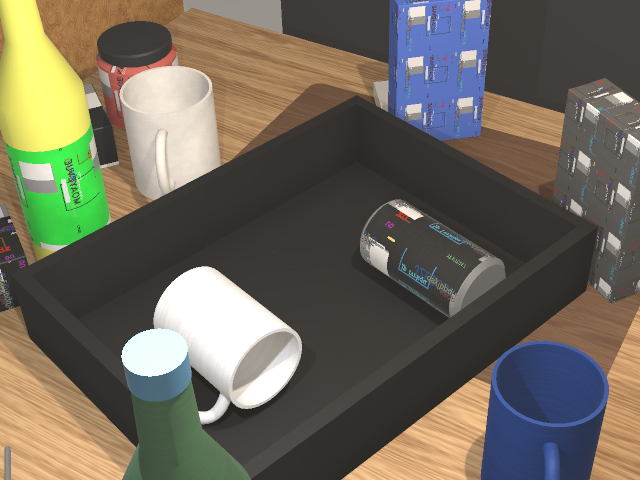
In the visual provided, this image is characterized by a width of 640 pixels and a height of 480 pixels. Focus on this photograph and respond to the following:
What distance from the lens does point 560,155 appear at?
0.914m

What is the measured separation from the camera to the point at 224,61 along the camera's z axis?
49.77 inches

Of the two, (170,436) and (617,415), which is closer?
(170,436)

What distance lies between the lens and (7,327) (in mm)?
913

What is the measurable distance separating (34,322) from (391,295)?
313 mm

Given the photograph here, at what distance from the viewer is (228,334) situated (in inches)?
30.58

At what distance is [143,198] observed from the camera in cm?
105.4

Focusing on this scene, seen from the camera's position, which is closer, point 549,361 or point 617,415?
point 549,361

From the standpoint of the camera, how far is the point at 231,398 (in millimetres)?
780

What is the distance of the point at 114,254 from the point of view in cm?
90.7

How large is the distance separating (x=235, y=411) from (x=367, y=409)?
0.420ft

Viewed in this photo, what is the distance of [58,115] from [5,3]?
9.9 centimetres

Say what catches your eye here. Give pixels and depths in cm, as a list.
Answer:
- can (428, 257): 87.5 cm

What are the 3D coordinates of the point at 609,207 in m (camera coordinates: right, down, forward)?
(0.247, -0.028, 0.871)

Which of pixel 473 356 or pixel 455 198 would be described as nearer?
pixel 473 356

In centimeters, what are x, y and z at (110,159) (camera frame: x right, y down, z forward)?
(-22.4, -8.6, 109.3)

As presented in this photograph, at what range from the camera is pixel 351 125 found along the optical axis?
1.051m

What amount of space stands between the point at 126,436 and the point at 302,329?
0.180 meters
